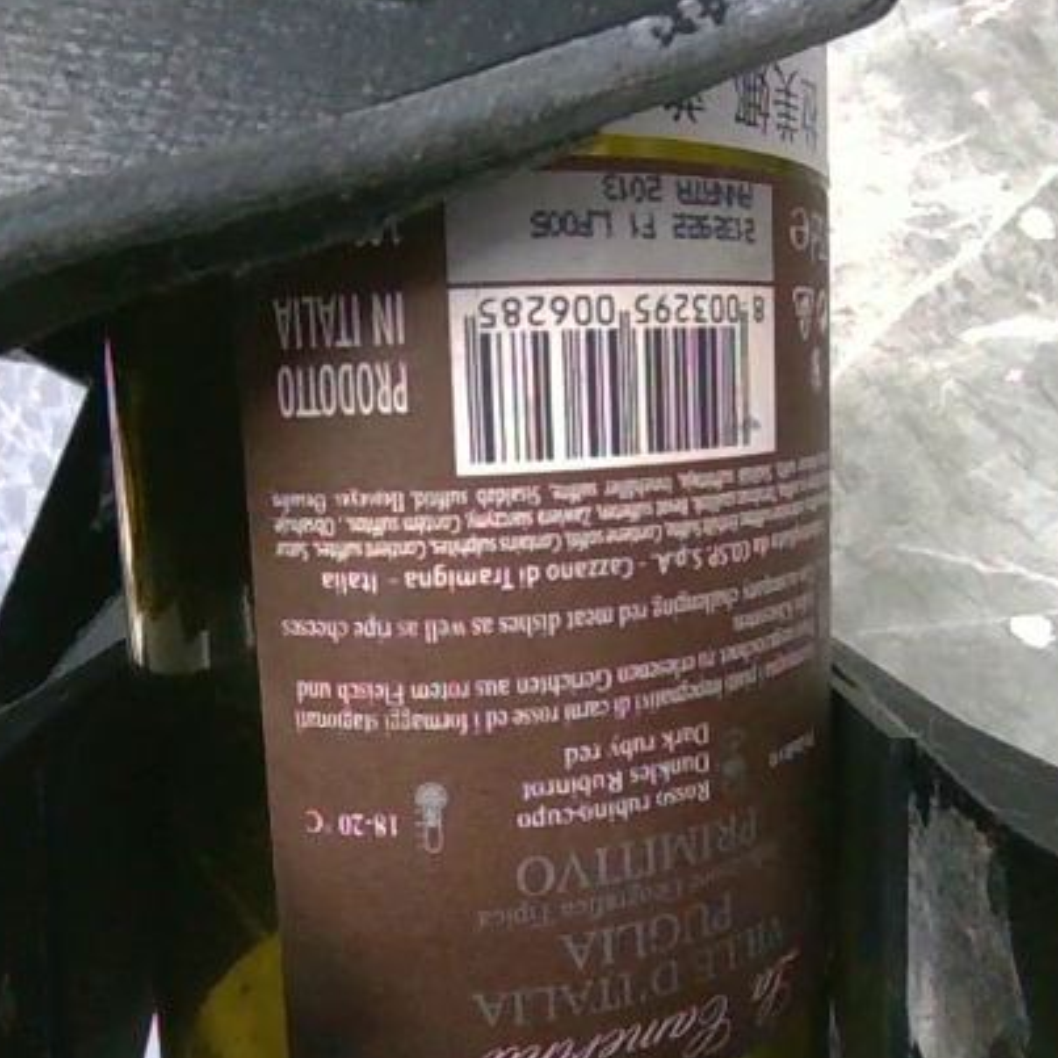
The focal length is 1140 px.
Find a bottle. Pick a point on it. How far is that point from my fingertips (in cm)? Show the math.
Where the fingertips would meet: pixel (506, 650), depth ≈ 14.9 cm
Bottle: pixel (471, 431), depth ≈ 8.6 cm
Ahead = object depth − fingertip depth = 8.6 − 14.9 = -6.3 cm
Right of the fingertips ≈ 0.0 cm
Down from the fingertips ≈ -2.4 cm
Distance = √(ahead² + right² + down²) = √((-6.3)² + 0.0² + (-2.4)²) = 6.7 cm
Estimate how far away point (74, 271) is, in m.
0.07
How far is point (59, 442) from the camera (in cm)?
15.2
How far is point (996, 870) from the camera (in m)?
0.08
